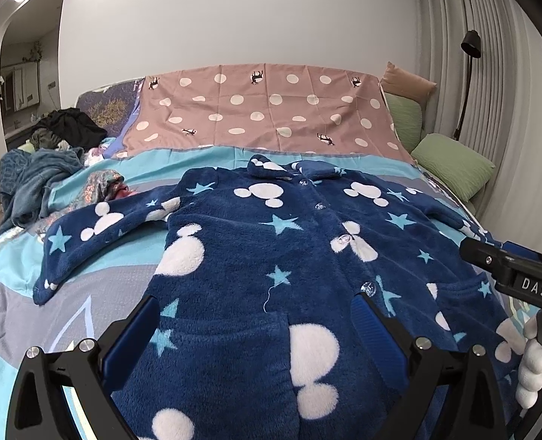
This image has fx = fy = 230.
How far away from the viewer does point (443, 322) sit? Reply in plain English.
Looks like 17 cm.
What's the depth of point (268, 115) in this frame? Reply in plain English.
108 cm from the camera.
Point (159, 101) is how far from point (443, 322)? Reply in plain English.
I'd say 145 cm.
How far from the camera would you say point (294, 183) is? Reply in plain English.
Roughly 42 cm.
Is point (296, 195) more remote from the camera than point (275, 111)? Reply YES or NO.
NO.
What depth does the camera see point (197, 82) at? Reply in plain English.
Maybe 112 cm.
